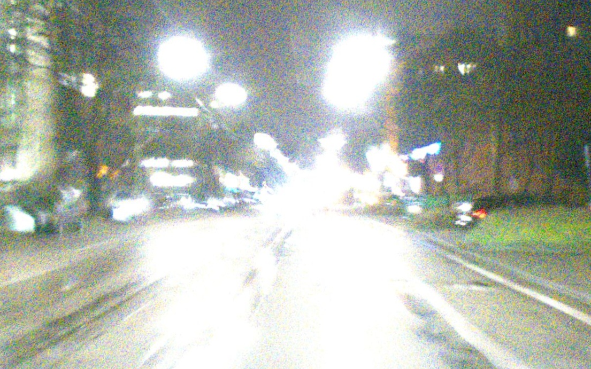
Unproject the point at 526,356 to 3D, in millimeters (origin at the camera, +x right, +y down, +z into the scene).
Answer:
(2172, 1553, 8027)

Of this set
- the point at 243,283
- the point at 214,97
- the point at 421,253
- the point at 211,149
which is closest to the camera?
the point at 243,283

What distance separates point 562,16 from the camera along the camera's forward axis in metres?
40.4

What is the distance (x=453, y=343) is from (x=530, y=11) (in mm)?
31097

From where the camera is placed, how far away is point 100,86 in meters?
35.1

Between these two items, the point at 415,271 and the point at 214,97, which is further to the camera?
the point at 214,97

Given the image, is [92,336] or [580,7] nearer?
[92,336]

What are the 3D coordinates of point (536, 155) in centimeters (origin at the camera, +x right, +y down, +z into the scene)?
(1960, -225, 6940)

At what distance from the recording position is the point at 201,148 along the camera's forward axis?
215ft

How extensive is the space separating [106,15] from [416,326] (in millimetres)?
27302

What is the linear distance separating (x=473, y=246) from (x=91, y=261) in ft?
34.4

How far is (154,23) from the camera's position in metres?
36.1

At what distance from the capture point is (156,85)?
1772 inches

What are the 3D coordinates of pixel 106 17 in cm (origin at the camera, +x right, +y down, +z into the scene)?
(-736, -623, 3430)

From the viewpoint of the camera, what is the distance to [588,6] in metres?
36.8

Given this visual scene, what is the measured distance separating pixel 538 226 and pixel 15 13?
51.4 feet

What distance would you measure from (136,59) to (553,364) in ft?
109

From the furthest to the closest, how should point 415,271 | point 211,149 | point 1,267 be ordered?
point 211,149 > point 1,267 > point 415,271

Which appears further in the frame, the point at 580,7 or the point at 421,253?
the point at 580,7

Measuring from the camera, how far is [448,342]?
882 cm

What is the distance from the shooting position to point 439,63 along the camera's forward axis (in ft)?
128

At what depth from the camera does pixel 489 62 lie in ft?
126

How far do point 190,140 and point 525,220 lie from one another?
143ft
